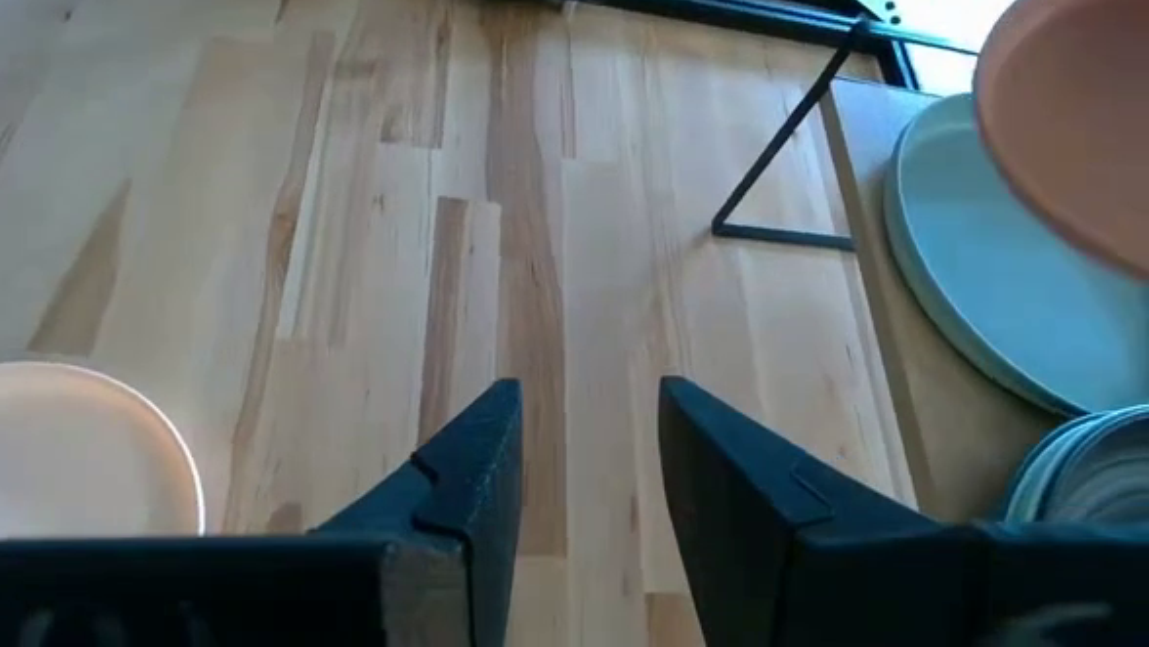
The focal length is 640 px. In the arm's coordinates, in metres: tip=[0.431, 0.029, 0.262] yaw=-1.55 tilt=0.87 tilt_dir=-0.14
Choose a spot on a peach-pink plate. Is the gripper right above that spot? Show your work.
Peach-pink plate: at (1063, 57)
Where the gripper would land: (460, 564)
Gap right in the image ≈ 0.234 m
Gap up in the image ≈ 0.189 m
Image right, in the arm's axes = (cos(yaw), sin(yaw)) = (cos(-1.55), sin(-1.55)) = (0.021, -1.000)
Image up, in the arm's axes = (-sin(yaw), cos(yaw)) = (1.000, 0.021)
Move = gap right × image right + gap up × image up = 0.234 × (0.021, -1.000) + 0.189 × (1.000, 0.021) = (0.194, -0.230) m
Target = tip + move = (0.431, 0.029) + (0.194, -0.230) = (0.625, -0.201) m
Length of the move = √(0.194² + (-0.230)²) = 0.301 m
Lined up (within 0.02 m)? 0.301 ≥ 0.02, so no
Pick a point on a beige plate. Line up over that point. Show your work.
Beige plate: at (43, 454)
Where the gripper would land: (460, 564)
Gap right in the image ≈ -0.217 m
Gap up in the image ≈ 0.047 m
Image right, in the arm's axes = (cos(yaw), sin(yaw)) = (cos(-1.55), sin(-1.55)) = (0.021, -1.000)
Image up, in the arm's axes = (-sin(yaw), cos(yaw)) = (1.000, 0.021)
Move = gap right × image right + gap up × image up = -0.217 × (0.021, -1.000) + 0.047 × (1.000, 0.021) = (0.042, 0.218) m
Target = tip + move = (0.431, 0.029) + (0.042, 0.218) = (0.473, 0.247) m
Length of the move = √(0.042² + 0.218²) = 0.222 m
Already lined up (within 0.02 m)? 0.222 ≥ 0.02, so no
